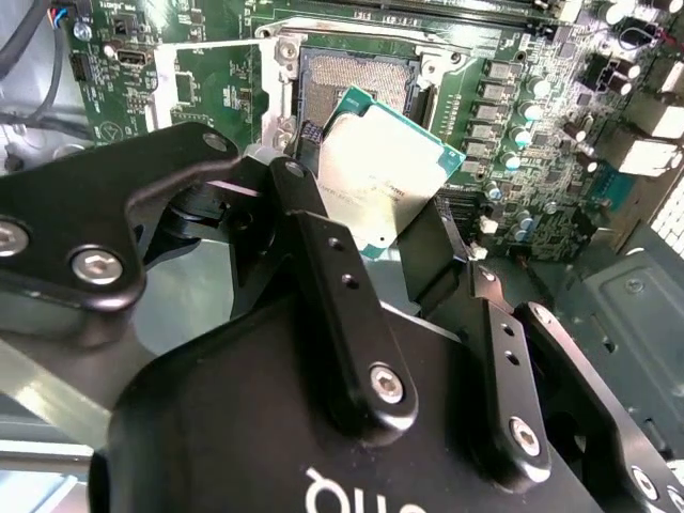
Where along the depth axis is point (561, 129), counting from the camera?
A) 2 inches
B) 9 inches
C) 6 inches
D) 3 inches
B
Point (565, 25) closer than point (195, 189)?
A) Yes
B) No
B
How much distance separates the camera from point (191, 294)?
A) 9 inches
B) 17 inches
A
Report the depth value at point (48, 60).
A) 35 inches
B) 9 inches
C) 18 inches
B
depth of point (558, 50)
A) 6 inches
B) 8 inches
B
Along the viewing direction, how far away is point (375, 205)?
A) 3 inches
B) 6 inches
B
